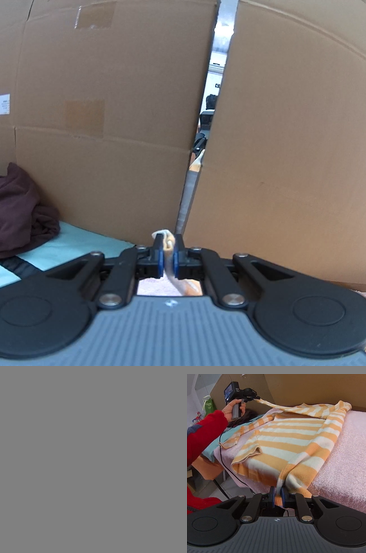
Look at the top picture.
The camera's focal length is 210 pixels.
Less than 14 cm between the lens and the spot at (289, 210)? Answer: no
Less than 10 cm between the lens and the cardboard wall located at (109, 112)? Answer: no
Less than 10 cm between the lens and the spot at (302, 288)? Answer: yes
Less than 60 cm between the lens and the spot at (94, 102)? Answer: yes
Less than 2.8 cm between the lens and the spot at (102, 295)? Answer: no
Less than 15 cm between the lens and the spot at (252, 205)? Answer: no
Compute the depth of the spot at (53, 32) in camera coordinates. Answer: ~23.0 cm
How far is the spot at (289, 210) away from the cardboard wall located at (109, 112)? Answer: ~26.7 cm
